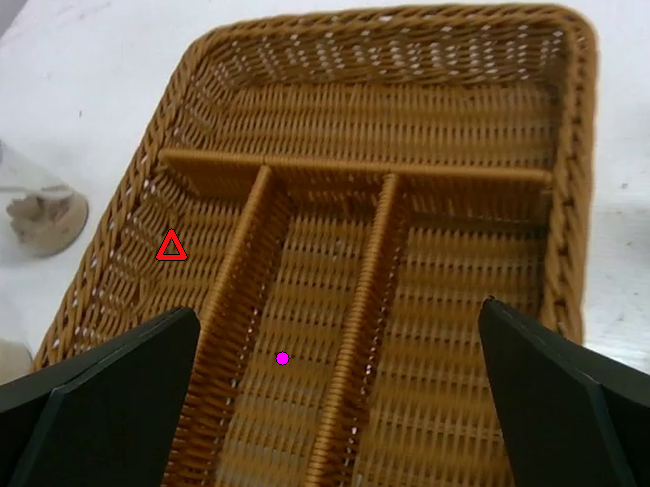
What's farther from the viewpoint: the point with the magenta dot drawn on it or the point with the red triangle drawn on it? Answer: point with the red triangle drawn on it
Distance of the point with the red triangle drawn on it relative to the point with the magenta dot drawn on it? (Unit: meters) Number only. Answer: 0.129
